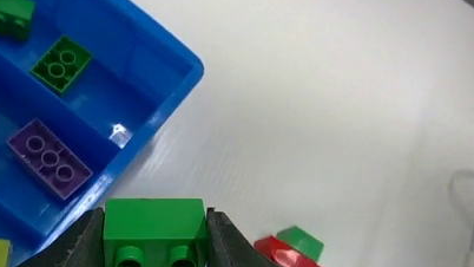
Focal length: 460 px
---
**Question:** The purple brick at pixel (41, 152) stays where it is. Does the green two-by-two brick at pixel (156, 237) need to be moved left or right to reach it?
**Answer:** left

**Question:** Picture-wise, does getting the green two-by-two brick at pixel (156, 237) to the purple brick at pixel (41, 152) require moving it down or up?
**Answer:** up

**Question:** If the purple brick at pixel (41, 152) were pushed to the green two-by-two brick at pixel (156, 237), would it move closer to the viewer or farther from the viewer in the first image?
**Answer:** closer

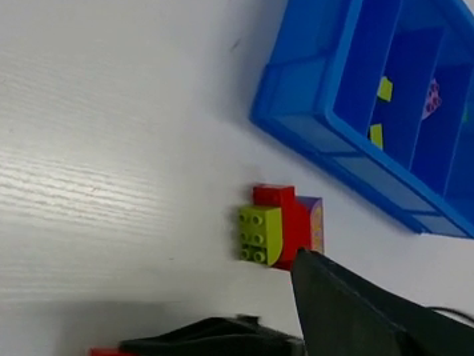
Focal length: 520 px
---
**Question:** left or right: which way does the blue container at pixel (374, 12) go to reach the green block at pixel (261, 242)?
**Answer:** left

